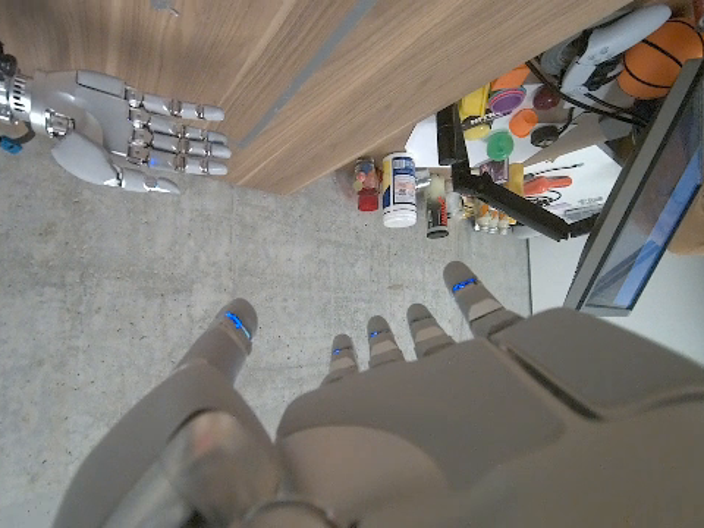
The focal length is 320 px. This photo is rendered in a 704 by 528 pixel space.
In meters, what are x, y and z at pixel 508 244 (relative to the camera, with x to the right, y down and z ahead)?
(0.916, -0.103, 2.109)

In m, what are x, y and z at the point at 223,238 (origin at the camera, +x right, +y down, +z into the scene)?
(-0.372, -0.067, 0.896)

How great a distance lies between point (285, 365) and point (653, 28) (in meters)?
0.991

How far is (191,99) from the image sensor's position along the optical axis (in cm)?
55.5

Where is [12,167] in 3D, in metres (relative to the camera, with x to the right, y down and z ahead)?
(-0.716, -0.188, 0.602)

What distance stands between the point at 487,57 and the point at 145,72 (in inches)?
20.60

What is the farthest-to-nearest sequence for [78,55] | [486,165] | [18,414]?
[486,165]
[18,414]
[78,55]

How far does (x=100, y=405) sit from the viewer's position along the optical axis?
64.8 centimetres

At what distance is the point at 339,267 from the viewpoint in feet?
3.873

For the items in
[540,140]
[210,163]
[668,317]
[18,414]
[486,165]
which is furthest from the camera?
[668,317]

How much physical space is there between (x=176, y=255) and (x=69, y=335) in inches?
11.22

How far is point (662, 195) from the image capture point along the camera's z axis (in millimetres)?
687

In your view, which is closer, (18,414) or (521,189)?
(18,414)

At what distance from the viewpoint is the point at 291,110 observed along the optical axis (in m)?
0.613

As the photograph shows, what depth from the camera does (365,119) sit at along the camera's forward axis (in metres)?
0.661

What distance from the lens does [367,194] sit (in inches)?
46.72

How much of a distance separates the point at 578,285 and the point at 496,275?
1.441 meters

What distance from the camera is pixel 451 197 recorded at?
1373mm

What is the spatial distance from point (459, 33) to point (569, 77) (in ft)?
1.013

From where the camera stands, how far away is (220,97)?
21.98 inches

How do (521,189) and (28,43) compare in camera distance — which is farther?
(521,189)

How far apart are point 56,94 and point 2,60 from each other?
4.5 cm

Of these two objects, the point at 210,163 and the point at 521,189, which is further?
the point at 521,189
